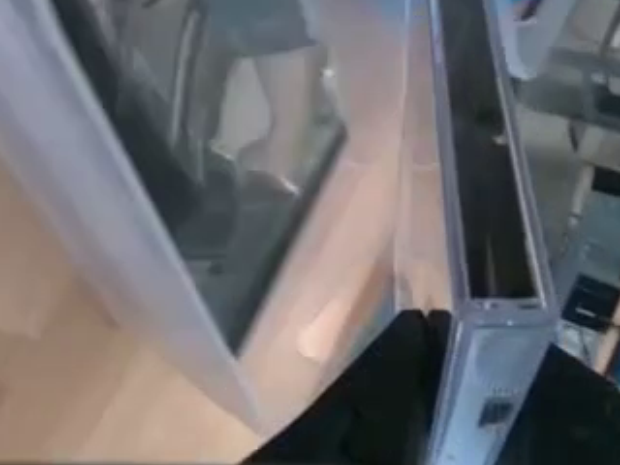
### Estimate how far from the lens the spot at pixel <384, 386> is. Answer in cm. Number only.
7.5

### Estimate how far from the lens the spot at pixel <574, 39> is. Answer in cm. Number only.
346.1

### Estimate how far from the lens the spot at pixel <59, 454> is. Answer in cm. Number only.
24.8

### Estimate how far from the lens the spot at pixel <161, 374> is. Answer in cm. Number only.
27.9

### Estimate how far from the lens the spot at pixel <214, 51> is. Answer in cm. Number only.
24.0

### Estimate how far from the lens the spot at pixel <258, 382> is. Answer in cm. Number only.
34.1

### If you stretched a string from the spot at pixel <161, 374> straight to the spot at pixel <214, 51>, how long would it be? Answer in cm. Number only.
13.7

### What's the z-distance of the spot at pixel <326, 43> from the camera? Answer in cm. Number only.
28.9

